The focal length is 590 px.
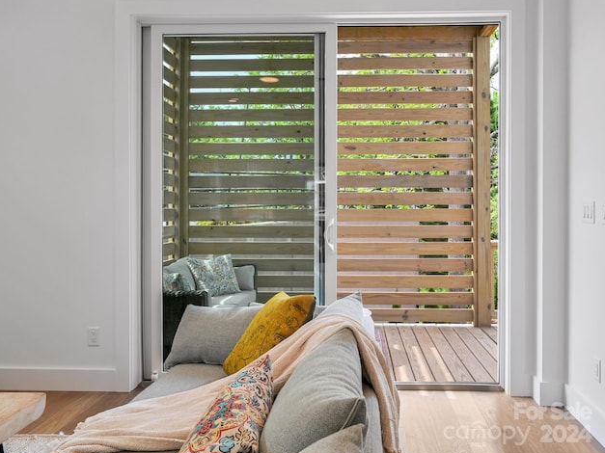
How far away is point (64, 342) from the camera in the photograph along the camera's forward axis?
377 centimetres

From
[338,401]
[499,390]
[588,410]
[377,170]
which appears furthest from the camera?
[377,170]

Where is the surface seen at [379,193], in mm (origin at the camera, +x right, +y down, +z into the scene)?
(734, -316, 5580)

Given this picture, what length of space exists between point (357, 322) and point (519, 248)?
1.90 meters

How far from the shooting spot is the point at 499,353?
3.75 metres

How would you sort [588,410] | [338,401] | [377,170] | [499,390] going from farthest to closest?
[377,170]
[499,390]
[588,410]
[338,401]

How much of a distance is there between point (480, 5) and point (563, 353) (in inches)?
84.0

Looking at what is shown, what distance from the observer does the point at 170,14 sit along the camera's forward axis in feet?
12.0

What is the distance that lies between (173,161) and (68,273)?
98 centimetres

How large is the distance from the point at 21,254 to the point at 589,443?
344cm

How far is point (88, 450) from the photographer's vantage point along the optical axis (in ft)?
5.74

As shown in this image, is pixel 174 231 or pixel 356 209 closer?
pixel 174 231

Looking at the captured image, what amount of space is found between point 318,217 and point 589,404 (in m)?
1.84

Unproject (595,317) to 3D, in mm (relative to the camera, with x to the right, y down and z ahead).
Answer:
(1483, 461, 2962)

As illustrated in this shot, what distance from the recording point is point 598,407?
2932 mm

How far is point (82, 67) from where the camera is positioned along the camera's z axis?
3.73 metres

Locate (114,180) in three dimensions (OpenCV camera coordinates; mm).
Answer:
(-1188, -289, 3712)

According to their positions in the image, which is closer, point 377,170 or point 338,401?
point 338,401

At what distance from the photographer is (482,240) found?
18.4 ft

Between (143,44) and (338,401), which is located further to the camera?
(143,44)

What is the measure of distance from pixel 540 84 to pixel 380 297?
273 centimetres

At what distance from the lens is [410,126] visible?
5576 millimetres

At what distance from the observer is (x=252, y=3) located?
11.9 feet
